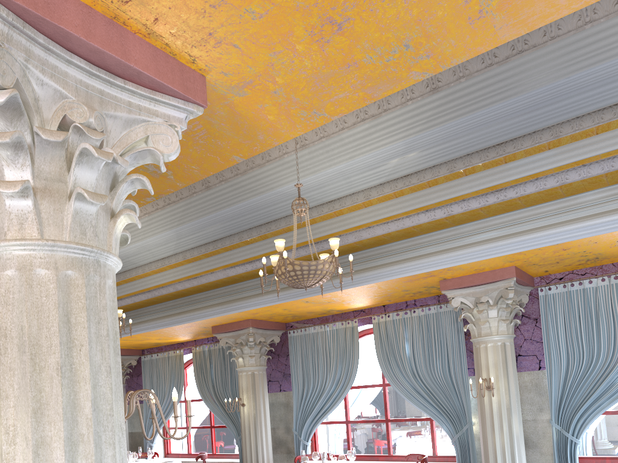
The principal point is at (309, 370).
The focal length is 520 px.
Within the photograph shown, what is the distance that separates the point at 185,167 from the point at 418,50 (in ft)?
5.41

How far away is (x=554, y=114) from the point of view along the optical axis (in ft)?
16.9

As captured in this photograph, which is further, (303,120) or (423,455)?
(423,455)

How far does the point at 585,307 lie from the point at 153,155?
670 centimetres

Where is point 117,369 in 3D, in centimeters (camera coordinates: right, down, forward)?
(-85, 0, 229)

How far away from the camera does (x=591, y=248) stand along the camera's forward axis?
6252 millimetres

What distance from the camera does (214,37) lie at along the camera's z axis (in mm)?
2200

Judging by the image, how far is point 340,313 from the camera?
32.0 ft

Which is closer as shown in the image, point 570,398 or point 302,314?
point 570,398

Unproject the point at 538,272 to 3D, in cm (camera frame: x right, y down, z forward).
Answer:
(327, -140, 738)

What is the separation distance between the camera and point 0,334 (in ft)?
6.57

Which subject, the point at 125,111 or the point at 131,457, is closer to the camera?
the point at 125,111

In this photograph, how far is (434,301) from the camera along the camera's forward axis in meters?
8.66

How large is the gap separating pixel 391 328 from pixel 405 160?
136 inches

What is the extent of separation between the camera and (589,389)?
23.6 ft

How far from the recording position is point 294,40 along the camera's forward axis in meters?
2.25

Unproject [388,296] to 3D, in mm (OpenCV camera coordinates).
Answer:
(1289, -1203, 8395)

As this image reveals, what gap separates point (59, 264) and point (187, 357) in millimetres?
10799

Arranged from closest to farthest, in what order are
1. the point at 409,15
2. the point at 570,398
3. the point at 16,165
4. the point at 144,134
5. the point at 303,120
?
1. the point at 16,165
2. the point at 409,15
3. the point at 144,134
4. the point at 303,120
5. the point at 570,398

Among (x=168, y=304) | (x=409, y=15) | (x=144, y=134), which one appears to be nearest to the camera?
(x=409, y=15)

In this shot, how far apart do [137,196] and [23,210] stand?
1.89m

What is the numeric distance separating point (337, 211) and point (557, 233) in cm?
268

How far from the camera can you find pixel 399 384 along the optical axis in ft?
29.3
